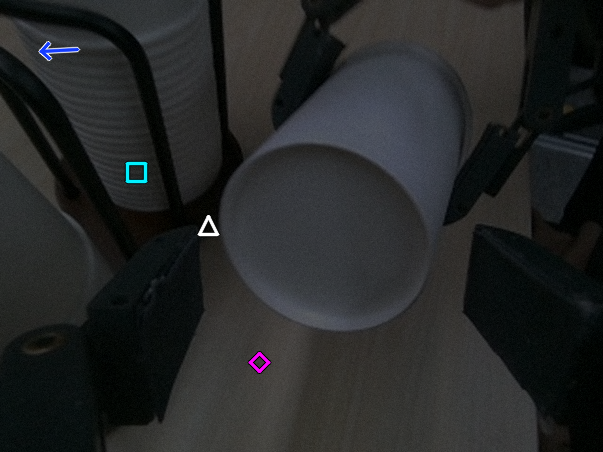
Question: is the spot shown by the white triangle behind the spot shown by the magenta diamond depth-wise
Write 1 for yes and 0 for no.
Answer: 1

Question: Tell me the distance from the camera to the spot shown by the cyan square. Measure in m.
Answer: 0.194 m

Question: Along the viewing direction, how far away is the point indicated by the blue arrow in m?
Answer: 0.146 m

